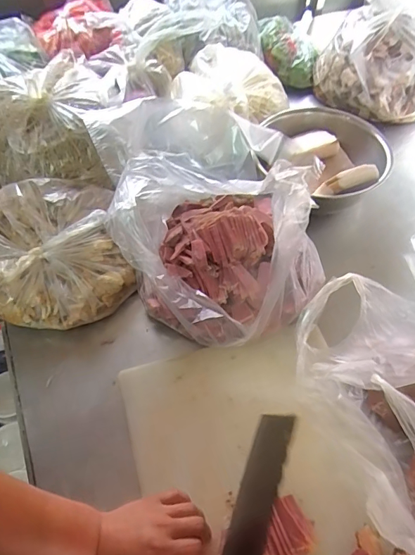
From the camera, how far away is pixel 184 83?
35.63 inches

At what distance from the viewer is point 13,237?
0.663m

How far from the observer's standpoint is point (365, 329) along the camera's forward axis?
0.510 meters

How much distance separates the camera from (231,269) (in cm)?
62.7

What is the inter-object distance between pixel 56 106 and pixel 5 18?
0.309 m

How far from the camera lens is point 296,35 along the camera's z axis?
1.094 meters

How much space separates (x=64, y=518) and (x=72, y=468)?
13.9 centimetres

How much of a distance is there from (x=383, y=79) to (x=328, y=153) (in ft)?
0.735

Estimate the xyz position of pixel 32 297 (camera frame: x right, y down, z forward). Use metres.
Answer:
(-0.262, 0.031, 0.626)

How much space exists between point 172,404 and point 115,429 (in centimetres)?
8.7

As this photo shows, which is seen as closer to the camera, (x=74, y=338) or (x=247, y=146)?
(x=74, y=338)

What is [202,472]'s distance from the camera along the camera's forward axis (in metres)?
0.536

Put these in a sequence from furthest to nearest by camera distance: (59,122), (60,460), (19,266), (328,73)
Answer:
1. (328,73)
2. (59,122)
3. (19,266)
4. (60,460)

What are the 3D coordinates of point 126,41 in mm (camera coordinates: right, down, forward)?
(-164, -478, 885)

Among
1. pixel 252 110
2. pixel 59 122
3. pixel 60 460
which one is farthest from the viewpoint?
pixel 252 110

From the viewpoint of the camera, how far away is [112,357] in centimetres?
63.4

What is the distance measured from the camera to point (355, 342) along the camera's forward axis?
1.682ft

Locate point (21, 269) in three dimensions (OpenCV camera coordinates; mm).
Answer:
(-269, -11, 608)

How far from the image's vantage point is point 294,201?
0.443 m

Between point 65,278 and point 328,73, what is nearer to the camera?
point 65,278

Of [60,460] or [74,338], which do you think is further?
[74,338]

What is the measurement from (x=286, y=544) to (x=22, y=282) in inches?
20.09

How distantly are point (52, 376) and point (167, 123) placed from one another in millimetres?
465
